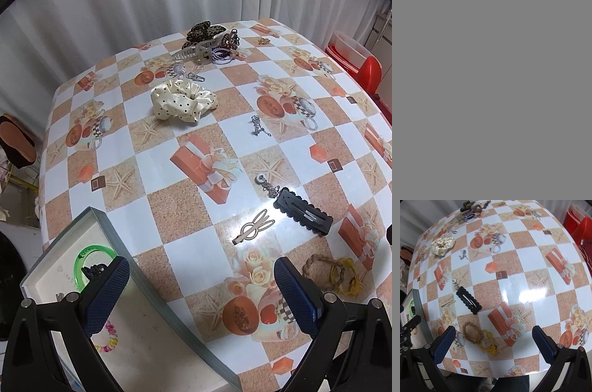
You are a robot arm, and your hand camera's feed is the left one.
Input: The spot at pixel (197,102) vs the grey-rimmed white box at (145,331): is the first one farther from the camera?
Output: yes
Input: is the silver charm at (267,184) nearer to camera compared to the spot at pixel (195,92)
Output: yes
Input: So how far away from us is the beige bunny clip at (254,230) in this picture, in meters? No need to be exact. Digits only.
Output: 0.21
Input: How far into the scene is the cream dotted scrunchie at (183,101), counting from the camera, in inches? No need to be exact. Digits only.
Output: 9
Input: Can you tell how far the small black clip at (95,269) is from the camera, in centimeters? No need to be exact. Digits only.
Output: 19
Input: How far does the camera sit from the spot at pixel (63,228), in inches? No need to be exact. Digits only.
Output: 9
